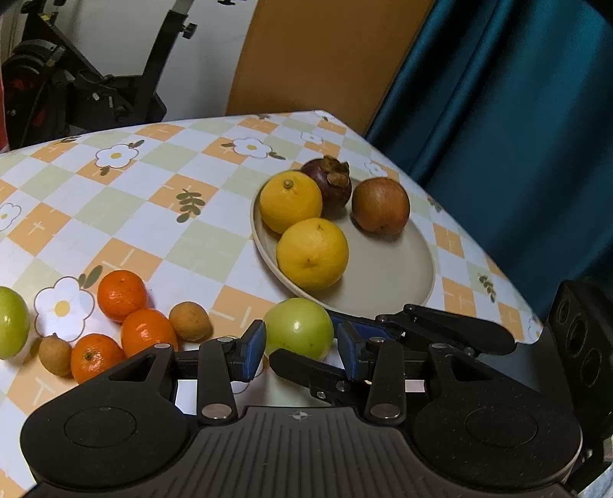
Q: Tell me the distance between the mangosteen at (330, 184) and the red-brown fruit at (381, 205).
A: roughly 5.4 centimeters
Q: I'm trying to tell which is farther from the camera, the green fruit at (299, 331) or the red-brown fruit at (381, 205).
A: the red-brown fruit
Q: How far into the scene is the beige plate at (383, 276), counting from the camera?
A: roughly 26.2 centimeters
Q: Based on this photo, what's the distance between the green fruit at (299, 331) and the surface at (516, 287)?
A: roughly 44.7 centimeters
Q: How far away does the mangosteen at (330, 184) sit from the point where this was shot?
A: roughly 25.1 centimeters
